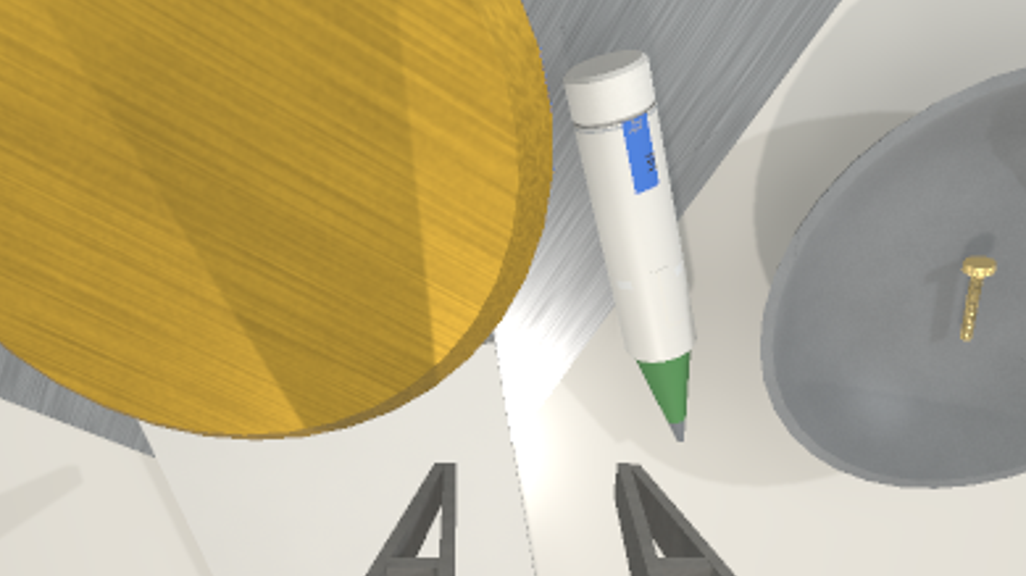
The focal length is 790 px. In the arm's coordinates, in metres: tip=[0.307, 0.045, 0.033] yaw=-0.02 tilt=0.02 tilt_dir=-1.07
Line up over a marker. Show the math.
Marker: at (635, 219)
Spot straight below the gripper: (507, 238)
Gap right in the image ≈ 0.028 m
Gap up in the image ≈ 0.013 m
Image right, in the arm's axes = (cos(yaw), sin(yaw)) = (cos(-0.02), sin(-0.02)) = (1.000, -0.020)
Image up, in the arm's axes = (-sin(yaw), cos(yaw)) = (0.020, 1.000)
Move = gap right × image right + gap up × image up = 0.028 × (1.000, -0.020) + 0.013 × (0.020, 1.000) = (0.028, 0.012) m
Goal = tip + move = (0.307, 0.045) + (0.028, 0.012) = (0.335, 0.057) m
Distance to move = √(0.028² + 0.012²) = 0.030 m
Already lined up (within 0.02 m)? 0.030 ≥ 0.02, so no
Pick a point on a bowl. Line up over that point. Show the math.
Bowl: at (906, 285)
Spot straight below the gripper: (507, 238)
Gap right in the image ≈ 0.105 m
Gap up in the image ≈ -0.012 m
Image right, in the arm's axes = (cos(yaw), sin(yaw)) = (cos(-0.02), sin(-0.02)) = (1.000, -0.020)
Image up, in the arm's axes = (-sin(yaw), cos(yaw)) = (0.020, 1.000)
Move = gap right × image right + gap up × image up = 0.105 × (1.000, -0.020) + (-0.012) × (0.020, 1.000) = (0.105, -0.014) m
Goal = tip + move = (0.307, 0.045) + (0.105, -0.014) = (0.412, 0.031) m
Distance to move = √(0.105² + (-0.014)²) = 0.106 m
Already lined up (within 0.02 m)? 0.106 ≥ 0.02, so no
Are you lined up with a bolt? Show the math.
Bolt: at (977, 277)
Spot straight below the gripper: (507, 238)
Gap right in the image ≈ 0.120 m
Gap up in the image ≈ -0.008 m
Image right, in the arm's axes = (cos(yaw), sin(yaw)) = (cos(-0.02), sin(-0.02)) = (1.000, -0.020)
Image up, in the arm's axes = (-sin(yaw), cos(yaw)) = (0.020, 1.000)
Move = gap right × image right + gap up × image up = 0.120 × (1.000, -0.020) + (-0.008) × (0.020, 1.000) = (0.120, -0.010) m
Goal = tip + move = (0.307, 0.045) + (0.120, -0.010) = (0.427, 0.035) m
Distance to move = √(0.120² + (-0.010)²) = 0.120 m
Lined up (within 0.02 m)? 0.120 ≥ 0.02, so no
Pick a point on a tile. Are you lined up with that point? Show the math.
Tile: at (345, 501)
Spot straight below the gripper: (507, 238)
Gap right in the image ≈ -0.048 m
Gap up in the image ≈ -0.087 m
Image right, in the arm's axes = (cos(yaw), sin(yaw)) = (cos(-0.02), sin(-0.02)) = (1.000, -0.020)
Image up, in the arm's axes = (-sin(yaw), cos(yaw)) = (0.020, 1.000)
Move = gap right × image right + gap up × image up = -0.048 × (1.000, -0.020) + (-0.087) × (0.020, 1.000) = (-0.050, -0.086) m
Goal = tip + move = (0.307, 0.045) + (-0.050, -0.086) = (0.257, -0.041) m
Distance to move = √((-0.050)² + (-0.086)²) = 0.099 m
Lined up (within 0.02 m)? 0.099 ≥ 0.02, so no
